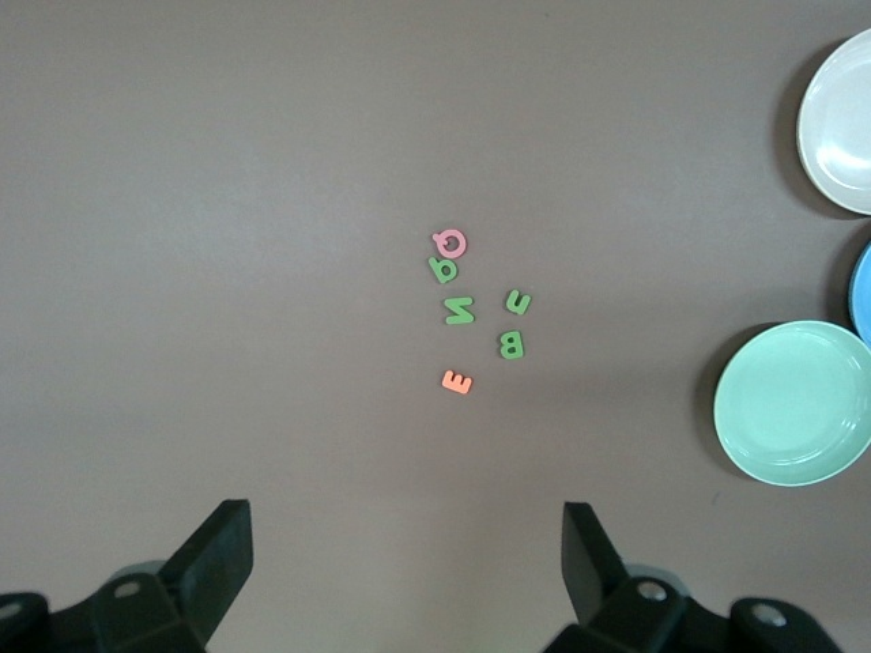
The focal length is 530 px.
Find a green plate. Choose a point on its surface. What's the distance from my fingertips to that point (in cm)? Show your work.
Where the fingertips would meet: at (406, 531), depth ≈ 16.4 cm
Green plate: at (794, 391), depth ≈ 63.0 cm
Forward = object depth - fingertip depth = 63.0 - 16.4 = 46.6 cm
Right of the fingertips ≈ 43.7 cm
Down from the fingertips ≈ 0.9 cm
Distance = sqrt(forward^2 + right^2 + down^2) = sqrt(46.6^2 + 43.7^2 + 0.9^2) = 63.9 cm
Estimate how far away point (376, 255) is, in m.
0.611
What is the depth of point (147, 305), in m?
0.618
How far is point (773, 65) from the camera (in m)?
0.584
